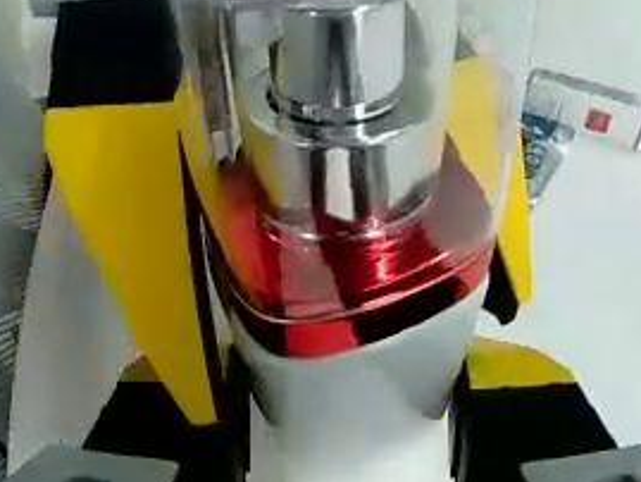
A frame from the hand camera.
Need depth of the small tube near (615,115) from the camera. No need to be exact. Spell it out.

twenty-seven centimetres

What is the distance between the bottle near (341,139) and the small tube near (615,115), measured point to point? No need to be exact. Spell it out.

twenty-nine centimetres

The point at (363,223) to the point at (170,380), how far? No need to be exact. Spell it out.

five centimetres

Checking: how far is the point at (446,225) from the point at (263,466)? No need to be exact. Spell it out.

fourteen centimetres

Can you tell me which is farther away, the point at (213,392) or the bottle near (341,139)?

the point at (213,392)

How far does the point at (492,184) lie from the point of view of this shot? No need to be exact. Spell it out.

seven centimetres

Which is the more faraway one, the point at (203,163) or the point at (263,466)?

the point at (263,466)

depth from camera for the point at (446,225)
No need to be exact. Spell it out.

seven centimetres

